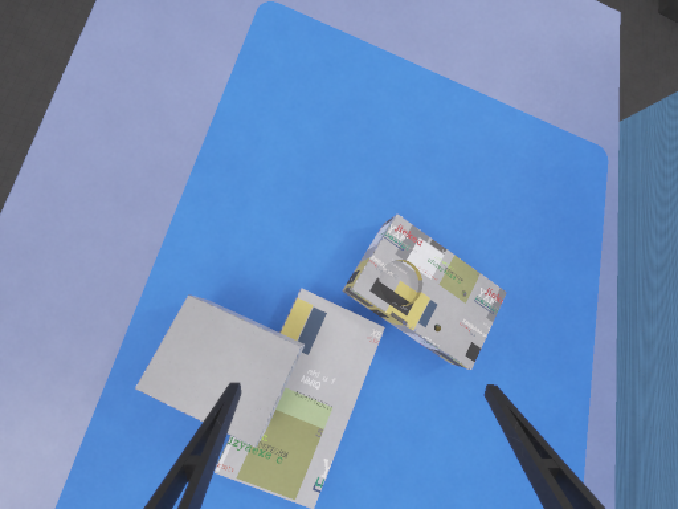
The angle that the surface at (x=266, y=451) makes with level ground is 0°.
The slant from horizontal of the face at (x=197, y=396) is 11°.
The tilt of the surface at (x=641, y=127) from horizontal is 90°.
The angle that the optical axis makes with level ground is 74°.
